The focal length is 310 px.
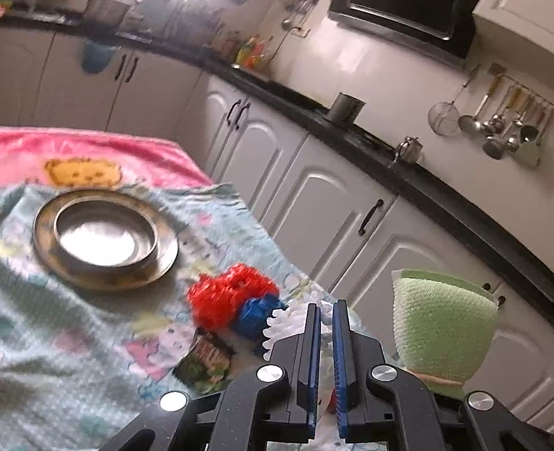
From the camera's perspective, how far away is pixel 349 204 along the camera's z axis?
95.6 centimetres

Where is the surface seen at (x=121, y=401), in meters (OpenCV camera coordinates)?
(-0.136, 0.140, 0.202)

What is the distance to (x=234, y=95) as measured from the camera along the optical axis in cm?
131.2

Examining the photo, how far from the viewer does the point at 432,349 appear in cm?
16.9

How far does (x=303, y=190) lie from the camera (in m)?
1.074

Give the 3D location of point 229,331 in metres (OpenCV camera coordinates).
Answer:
(-0.055, 0.116, 0.324)

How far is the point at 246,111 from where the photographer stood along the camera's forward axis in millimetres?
1261

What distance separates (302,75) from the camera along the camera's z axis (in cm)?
174.6

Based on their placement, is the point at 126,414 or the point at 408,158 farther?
the point at 408,158

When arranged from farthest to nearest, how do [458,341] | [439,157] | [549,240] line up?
1. [439,157]
2. [549,240]
3. [458,341]

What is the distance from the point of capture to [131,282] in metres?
0.306

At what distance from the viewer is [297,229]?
109.6 cm

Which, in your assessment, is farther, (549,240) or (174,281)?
(549,240)

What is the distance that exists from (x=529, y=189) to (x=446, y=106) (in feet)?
1.729

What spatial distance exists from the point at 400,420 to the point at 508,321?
0.846m

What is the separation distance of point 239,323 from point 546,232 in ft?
4.274

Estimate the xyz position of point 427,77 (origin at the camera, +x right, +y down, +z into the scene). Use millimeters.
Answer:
(699, -737, 1247)

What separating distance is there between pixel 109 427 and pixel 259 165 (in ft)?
3.631

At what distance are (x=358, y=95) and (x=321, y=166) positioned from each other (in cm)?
74.5

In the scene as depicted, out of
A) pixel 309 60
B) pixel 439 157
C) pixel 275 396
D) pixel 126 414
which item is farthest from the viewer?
pixel 309 60

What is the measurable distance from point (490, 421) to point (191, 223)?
455 mm

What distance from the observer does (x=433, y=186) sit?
117.9 centimetres
